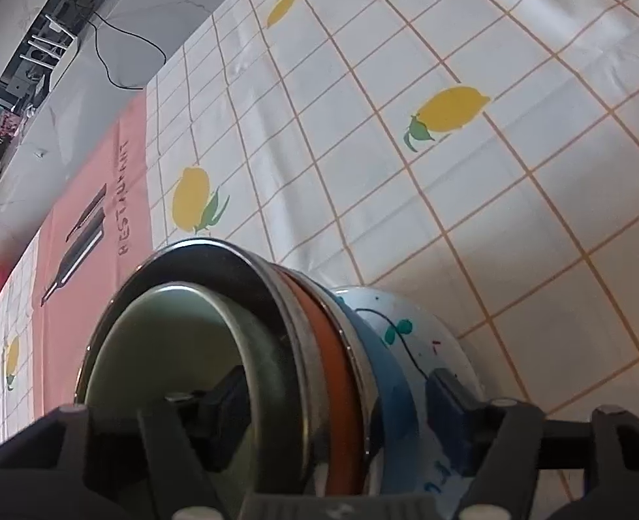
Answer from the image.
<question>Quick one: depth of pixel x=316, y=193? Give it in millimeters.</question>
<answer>283 millimeters or so.</answer>
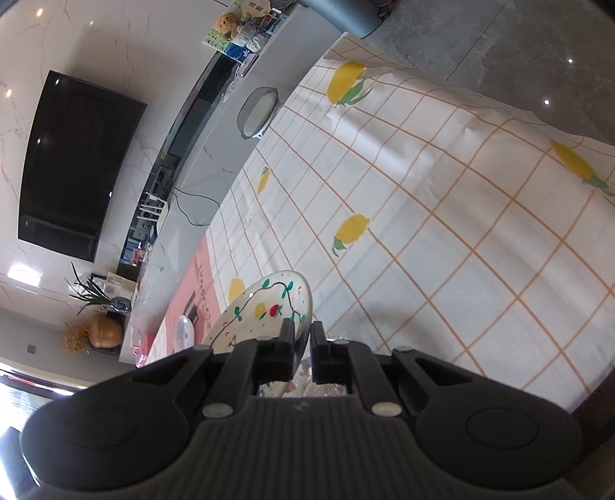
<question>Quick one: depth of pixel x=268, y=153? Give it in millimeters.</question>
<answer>461 millimeters or so.</answer>
